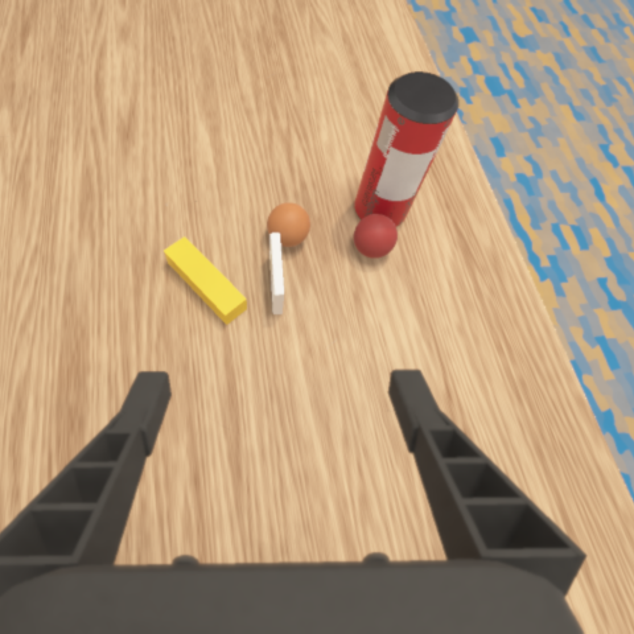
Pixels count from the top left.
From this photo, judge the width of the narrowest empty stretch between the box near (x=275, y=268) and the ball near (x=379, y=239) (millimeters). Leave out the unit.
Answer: 69
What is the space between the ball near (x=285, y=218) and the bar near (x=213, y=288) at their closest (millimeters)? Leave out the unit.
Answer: 59
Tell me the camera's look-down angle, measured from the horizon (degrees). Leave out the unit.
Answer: 64
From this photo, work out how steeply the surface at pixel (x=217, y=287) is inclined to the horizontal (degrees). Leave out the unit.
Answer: 0
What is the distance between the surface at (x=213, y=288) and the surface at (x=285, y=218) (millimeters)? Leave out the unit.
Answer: 88
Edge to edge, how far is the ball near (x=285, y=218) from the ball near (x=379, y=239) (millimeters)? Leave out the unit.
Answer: 40
